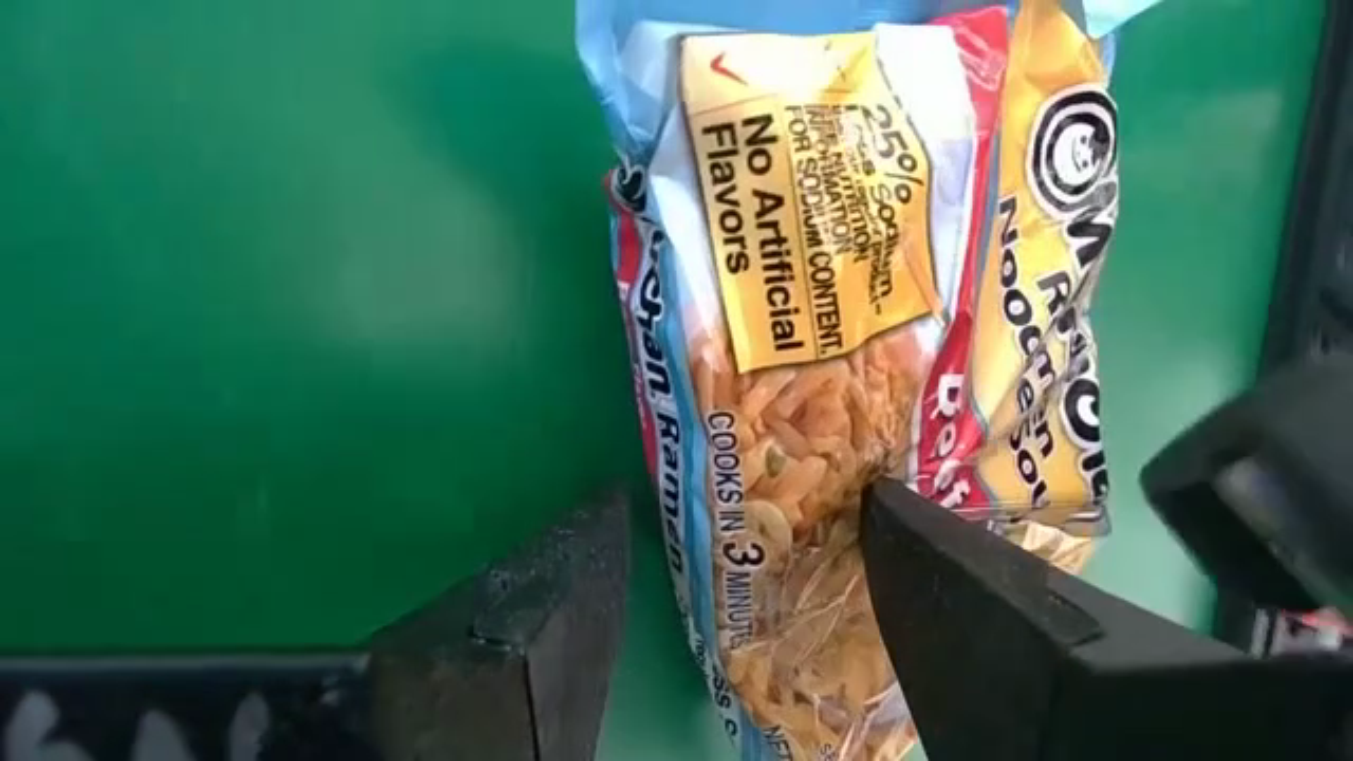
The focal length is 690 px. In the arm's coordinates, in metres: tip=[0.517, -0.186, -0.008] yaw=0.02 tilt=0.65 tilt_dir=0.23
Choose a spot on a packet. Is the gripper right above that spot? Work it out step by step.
Packet: pixel (846, 318)
Going straight down, the gripper lands at: (745, 506)
Offset right in the picture ≈ 0.001 m
Offset up in the picture ≈ 0.032 m
Picture right, in the arm's axes = (cos(yaw), sin(yaw)) = (cos(0.02), sin(0.02)) = (1.000, 0.020)
Picture up, in the arm's axes = (-sin(yaw), cos(yaw)) = (-0.020, 1.000)
Move = offset right × picture right + offset up × picture up = 0.001 × (1.000, 0.020) + 0.032 × (-0.020, 1.000) = (0.000, 0.032) m
Target = tip + move = (0.517, -0.186) + (0.000, 0.032) = (0.517, -0.154) m
Distance to move = √(0.000² + 0.032²) = 0.032 m
Lined up (within 0.02 m)? 0.032 ≥ 0.02, so no
